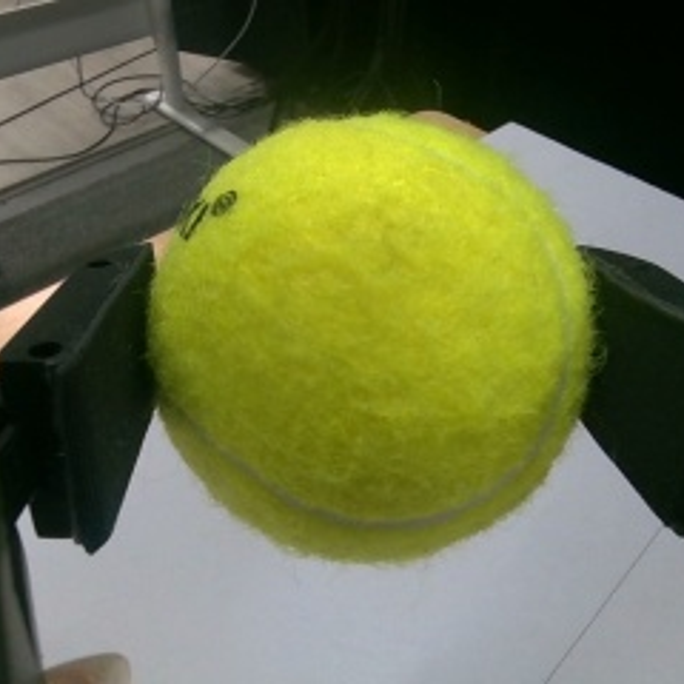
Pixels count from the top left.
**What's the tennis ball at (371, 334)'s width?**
6.9 cm

